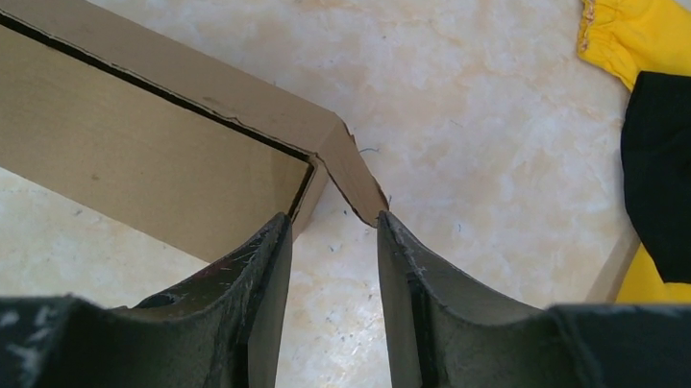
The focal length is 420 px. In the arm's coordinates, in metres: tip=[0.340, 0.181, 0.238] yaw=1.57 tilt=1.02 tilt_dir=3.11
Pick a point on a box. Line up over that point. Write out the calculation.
Box: at (83, 102)
Where the gripper would land: (323, 223)
Error right in the image: about -0.111 m
Error up in the image: about 0.052 m
Image right, in the arm's axes = (cos(yaw), sin(yaw)) = (cos(1.57), sin(1.57)) = (0.001, 1.000)
Image up, in the arm's axes = (-sin(yaw), cos(yaw)) = (-1.000, 0.001)
Move = error right * image right + error up * image up = -0.111 * (0.001, 1.000) + 0.052 * (-1.000, 0.001) = (-0.052, -0.111) m
Goal = tip + move = (0.340, 0.181) + (-0.052, -0.111) = (0.288, 0.070) m
Distance to move = sqrt((-0.052)^2 + (-0.111)^2) = 0.123 m
Lined up before the move (within 0.02 m)? 0.123 >= 0.02, so no
